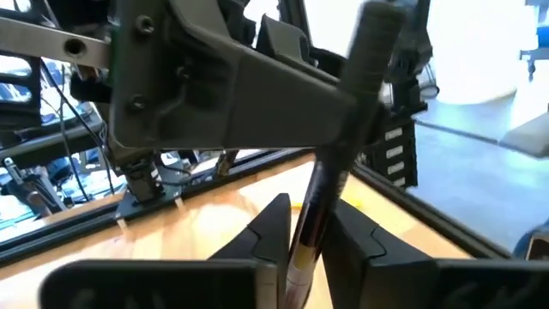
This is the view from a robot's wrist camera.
sensor-to-pixel (425, 130) distance - 2.579 metres
pixel (165, 158) distance from lens - 0.565 metres
farther from viewpoint pixel (178, 40) vs pixel (375, 60) - pixel (178, 40)
3D distance between pixel (165, 158) and pixel (425, 130) - 2.591 metres
